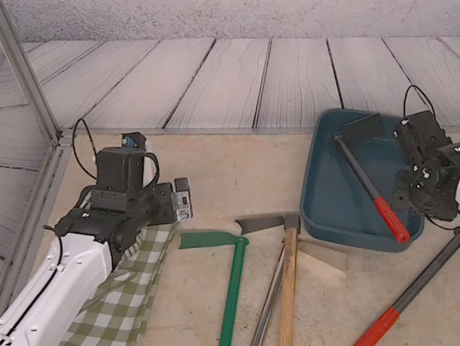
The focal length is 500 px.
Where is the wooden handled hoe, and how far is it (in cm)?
(252, 221), 105.6 cm
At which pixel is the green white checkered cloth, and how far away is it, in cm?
(114, 327), 90.6 cm
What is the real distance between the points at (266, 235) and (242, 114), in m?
0.345
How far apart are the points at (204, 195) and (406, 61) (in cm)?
55.0
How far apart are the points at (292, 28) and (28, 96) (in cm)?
62.4
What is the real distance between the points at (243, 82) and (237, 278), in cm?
45.9
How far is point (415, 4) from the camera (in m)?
1.019
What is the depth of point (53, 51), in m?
1.097
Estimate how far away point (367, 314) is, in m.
0.927
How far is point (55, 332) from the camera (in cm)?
49.1
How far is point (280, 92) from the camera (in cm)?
119.2
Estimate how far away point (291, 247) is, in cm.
96.5
